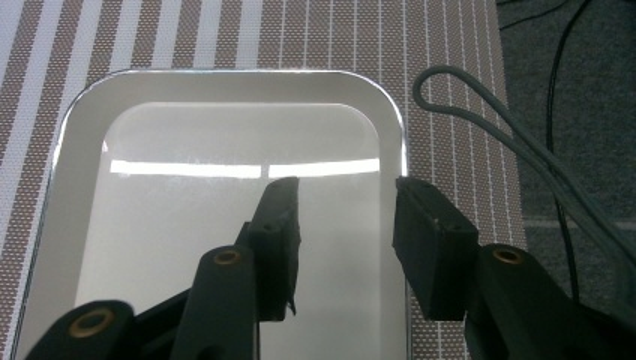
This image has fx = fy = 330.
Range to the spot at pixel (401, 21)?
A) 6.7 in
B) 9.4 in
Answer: A)
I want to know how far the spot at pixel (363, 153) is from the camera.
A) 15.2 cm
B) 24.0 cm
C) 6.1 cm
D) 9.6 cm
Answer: A)
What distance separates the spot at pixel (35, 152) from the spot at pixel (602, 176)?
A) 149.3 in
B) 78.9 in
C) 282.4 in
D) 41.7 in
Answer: D)
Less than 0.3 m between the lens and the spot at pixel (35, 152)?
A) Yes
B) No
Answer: A)
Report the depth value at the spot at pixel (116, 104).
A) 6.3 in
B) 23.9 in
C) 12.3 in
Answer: A)
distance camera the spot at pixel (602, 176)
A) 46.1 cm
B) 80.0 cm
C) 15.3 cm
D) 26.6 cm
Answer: B)
